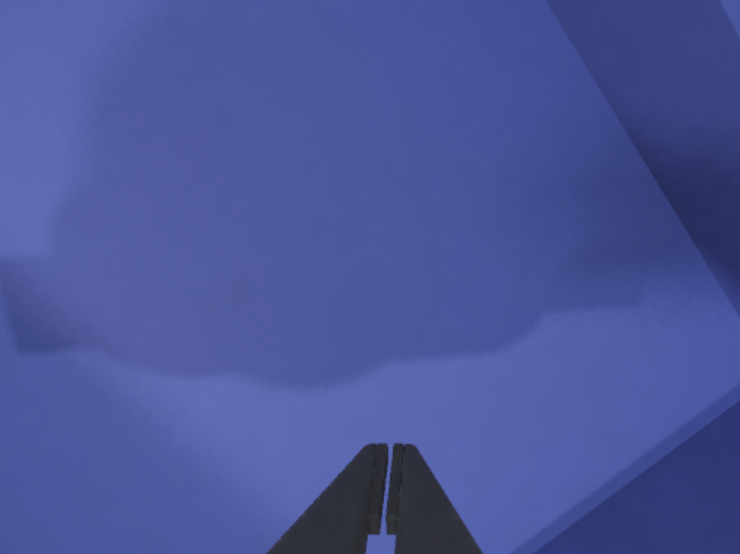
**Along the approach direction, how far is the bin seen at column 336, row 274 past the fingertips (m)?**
0.046 m

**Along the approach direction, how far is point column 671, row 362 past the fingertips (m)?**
0.054 m

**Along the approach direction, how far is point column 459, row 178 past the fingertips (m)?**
0.055 m

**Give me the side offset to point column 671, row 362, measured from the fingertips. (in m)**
0.072 m right

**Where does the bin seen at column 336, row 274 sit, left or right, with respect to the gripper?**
left

